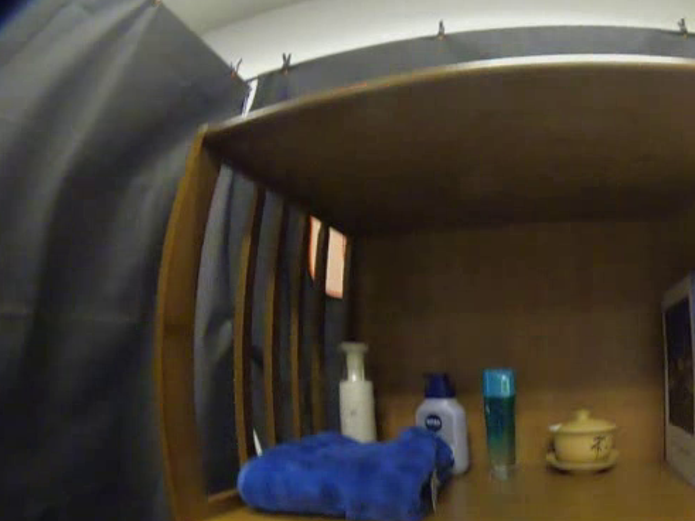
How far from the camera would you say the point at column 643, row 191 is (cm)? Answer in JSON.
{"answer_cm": 46.3}
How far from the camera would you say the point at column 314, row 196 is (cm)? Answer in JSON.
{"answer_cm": 59.5}
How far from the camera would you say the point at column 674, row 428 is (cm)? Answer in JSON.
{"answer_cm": 37.8}
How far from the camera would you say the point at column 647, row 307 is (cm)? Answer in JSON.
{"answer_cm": 50.1}
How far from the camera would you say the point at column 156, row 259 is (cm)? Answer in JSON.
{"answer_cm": 106.9}
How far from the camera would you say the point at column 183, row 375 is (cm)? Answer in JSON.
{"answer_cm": 37.7}
